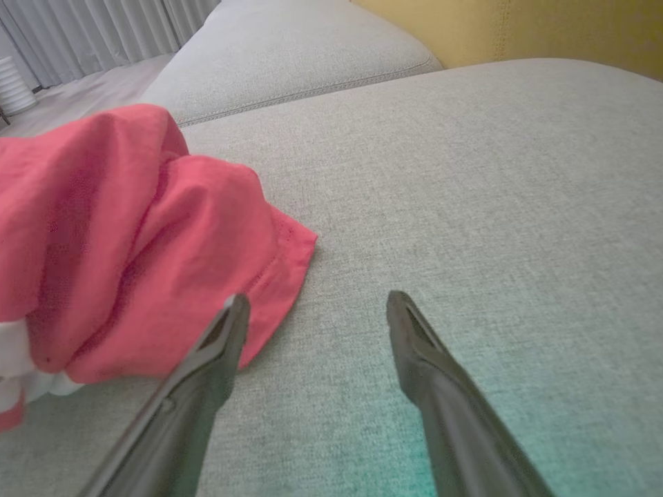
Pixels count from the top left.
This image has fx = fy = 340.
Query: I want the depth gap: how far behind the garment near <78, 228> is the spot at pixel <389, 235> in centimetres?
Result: 5.7
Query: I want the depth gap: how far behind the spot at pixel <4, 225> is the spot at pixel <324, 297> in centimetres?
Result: 5.3
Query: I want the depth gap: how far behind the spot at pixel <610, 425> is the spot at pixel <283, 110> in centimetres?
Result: 24.2
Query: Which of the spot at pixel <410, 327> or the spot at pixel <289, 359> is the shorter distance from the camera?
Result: spot at pixel <410, 327>
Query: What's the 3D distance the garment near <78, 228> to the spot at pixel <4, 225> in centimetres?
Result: 2.1
